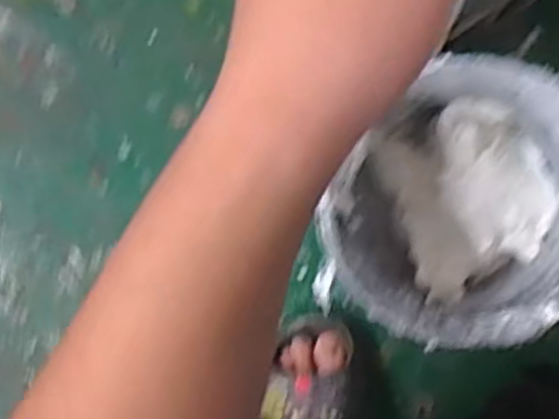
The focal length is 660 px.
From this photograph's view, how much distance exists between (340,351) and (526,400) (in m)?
0.194

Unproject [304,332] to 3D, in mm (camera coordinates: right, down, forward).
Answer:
(27, 132, 698)

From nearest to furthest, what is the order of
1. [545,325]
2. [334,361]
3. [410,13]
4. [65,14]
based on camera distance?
[410,13], [545,325], [334,361], [65,14]

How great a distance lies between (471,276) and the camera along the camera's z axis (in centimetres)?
64.8

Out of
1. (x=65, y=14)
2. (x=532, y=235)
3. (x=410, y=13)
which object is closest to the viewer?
(x=410, y=13)

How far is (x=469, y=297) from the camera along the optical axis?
0.637m

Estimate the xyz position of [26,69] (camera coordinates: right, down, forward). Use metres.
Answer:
(-0.292, -0.162, 0.765)

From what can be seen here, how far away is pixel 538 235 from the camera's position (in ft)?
2.041

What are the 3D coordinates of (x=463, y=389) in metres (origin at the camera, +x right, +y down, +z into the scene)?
(0.193, 0.188, 0.682)

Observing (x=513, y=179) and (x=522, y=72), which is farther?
(x=513, y=179)

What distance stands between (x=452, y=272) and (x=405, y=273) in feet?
0.163

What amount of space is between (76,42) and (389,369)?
0.517 m

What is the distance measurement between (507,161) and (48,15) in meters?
0.537

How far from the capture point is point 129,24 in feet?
2.578

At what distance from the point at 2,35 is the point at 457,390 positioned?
651mm

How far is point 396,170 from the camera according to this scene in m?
0.681

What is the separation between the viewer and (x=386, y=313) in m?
0.508

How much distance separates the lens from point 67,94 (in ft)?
2.543

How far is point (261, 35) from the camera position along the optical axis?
7.60 inches

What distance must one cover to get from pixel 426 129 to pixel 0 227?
0.526 m

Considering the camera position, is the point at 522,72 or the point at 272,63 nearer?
the point at 272,63

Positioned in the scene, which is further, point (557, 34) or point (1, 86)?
point (1, 86)

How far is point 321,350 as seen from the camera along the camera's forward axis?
2.273 ft
